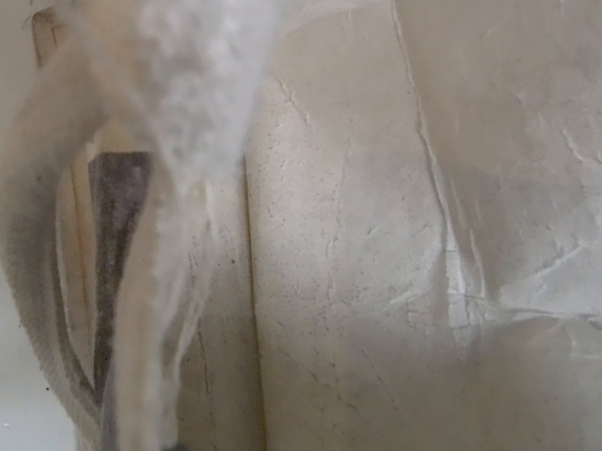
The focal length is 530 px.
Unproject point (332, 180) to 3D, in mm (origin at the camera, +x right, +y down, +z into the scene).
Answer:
(15, -24, 305)

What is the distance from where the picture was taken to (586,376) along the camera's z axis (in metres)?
0.268

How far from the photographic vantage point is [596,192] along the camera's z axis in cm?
23.6

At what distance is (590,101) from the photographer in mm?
215

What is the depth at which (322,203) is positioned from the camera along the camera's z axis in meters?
0.311

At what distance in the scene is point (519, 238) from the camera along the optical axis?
26.4 centimetres

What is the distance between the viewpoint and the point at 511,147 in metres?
0.247

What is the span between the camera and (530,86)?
225 millimetres

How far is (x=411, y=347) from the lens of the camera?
1.003 feet

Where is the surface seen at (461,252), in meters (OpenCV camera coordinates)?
(0.071, 0.010, 0.285)

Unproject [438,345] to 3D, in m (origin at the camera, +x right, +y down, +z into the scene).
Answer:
(0.063, 0.054, 0.300)

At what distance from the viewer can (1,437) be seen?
0.261 meters
